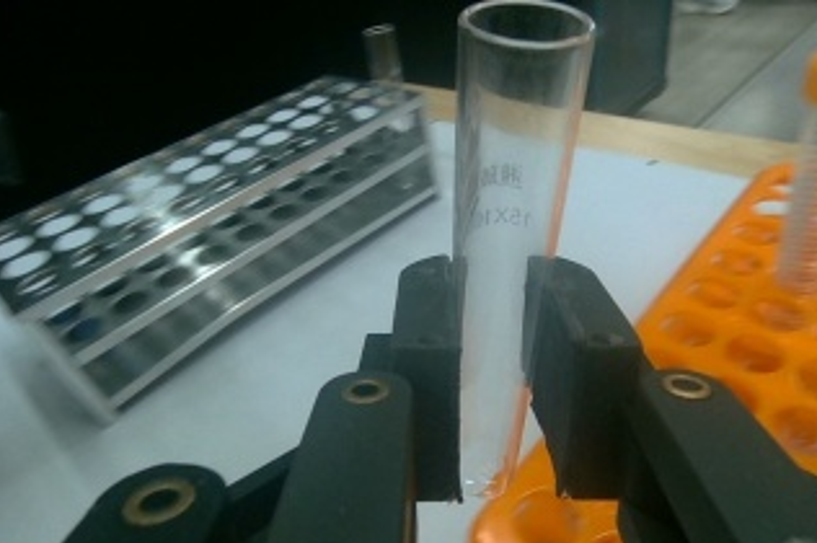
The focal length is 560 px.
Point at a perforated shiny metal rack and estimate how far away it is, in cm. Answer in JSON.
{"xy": [280, 213], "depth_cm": 31.9}
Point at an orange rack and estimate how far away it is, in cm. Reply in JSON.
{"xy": [727, 329], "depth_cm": 19.6}
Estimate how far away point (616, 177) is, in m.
0.38
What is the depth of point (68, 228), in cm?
27.6
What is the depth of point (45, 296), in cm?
23.5
